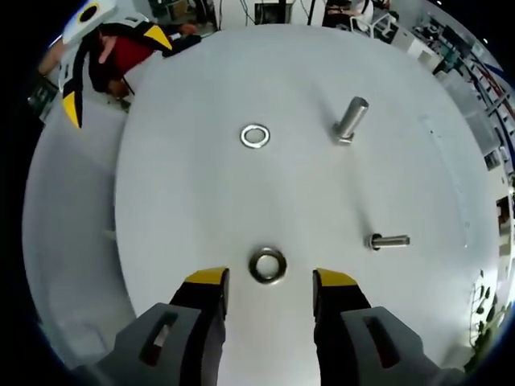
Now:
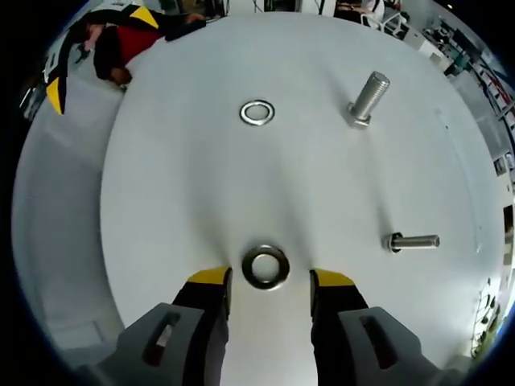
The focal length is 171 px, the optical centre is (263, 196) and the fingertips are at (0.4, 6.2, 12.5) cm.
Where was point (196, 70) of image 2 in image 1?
[196, 90]
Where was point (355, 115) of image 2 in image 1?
[339, 134]
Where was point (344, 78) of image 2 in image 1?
[331, 96]
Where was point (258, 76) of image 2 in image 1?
[254, 98]
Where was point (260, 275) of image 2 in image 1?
[264, 272]
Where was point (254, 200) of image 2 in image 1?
[255, 212]
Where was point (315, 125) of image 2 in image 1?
[304, 145]
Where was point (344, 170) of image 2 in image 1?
[329, 184]
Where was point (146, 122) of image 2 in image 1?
[154, 140]
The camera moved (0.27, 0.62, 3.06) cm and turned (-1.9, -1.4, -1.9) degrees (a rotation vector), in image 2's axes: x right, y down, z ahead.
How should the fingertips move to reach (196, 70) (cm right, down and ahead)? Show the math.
Same point in image 1: (196, 90)
Lens distortion: too large to triangulate
Depth by eye ≈ 18.2 cm
Right of the camera ≈ -9.6 cm
Down from the camera ≈ -18.1 cm
From the fingertips = (right, down, depth) - fingertips = (-9.6, -18.1, 18.2) - (0.4, 6.2, 12.5) = (-10.0, -24.3, 5.7) cm
If I closed now, would that point be between the fingertips? no
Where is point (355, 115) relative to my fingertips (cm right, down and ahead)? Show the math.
Same point in image 1: (339, 134)
Lens distortion: too large to triangulate
Depth by eye ≈ 14.0 cm
Right of the camera ≈ 9.2 cm
Down from the camera ≈ -8.2 cm
From the fingertips = (right, down, depth) - fingertips = (9.2, -8.2, 14.0) - (0.4, 6.2, 12.5) = (8.8, -14.4, 1.5) cm
If I closed now, would that point be between the fingertips? no
